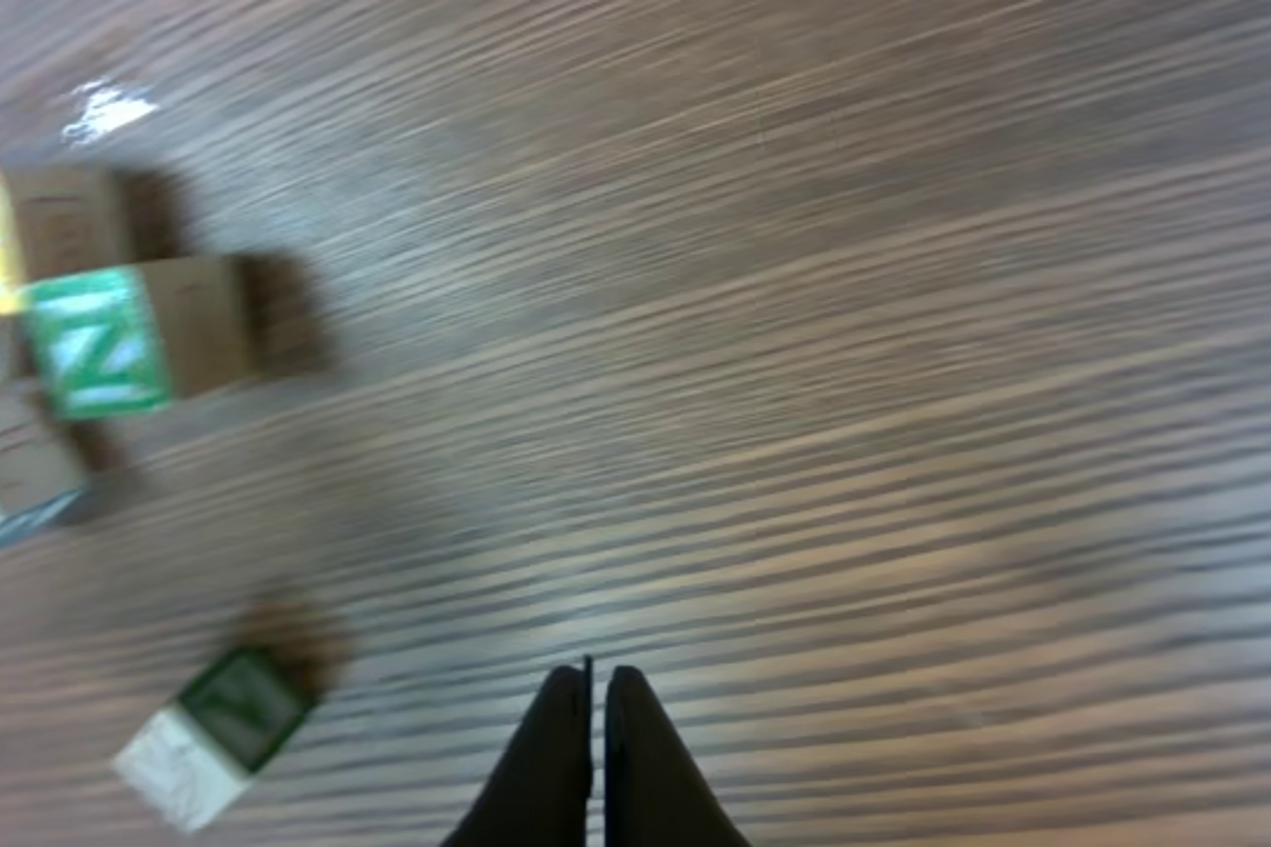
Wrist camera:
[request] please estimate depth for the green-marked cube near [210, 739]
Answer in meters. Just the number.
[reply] 0.189
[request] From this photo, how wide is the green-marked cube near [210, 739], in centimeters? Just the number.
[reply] 2.7
